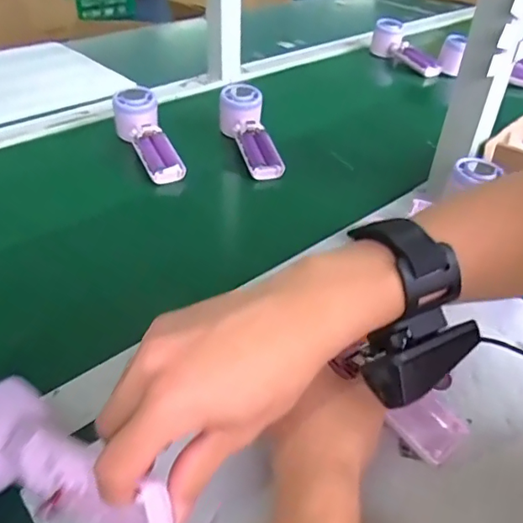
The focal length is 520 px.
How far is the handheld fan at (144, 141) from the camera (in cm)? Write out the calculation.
Opposite edges: (125, 89), (166, 184)
Real span ≈ 13.0 cm
Span in pixels = √((166 − 125)² + (184 − 89)²) = 103 px
Depth = focal length × real span ÷ span in pixels = 520 × 13.0 ÷ 103 = 65.6 cm
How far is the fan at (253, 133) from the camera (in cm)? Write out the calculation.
Opposite edges: (232, 83), (264, 181)
Real span ≈ 13.3 cm
Span in pixels = √((264 − 232)² + (181 − 83)²) = 103 px
Depth = focal length × real span ÷ span in pixels = 520 × 13.3 ÷ 103 = 67.1 cm
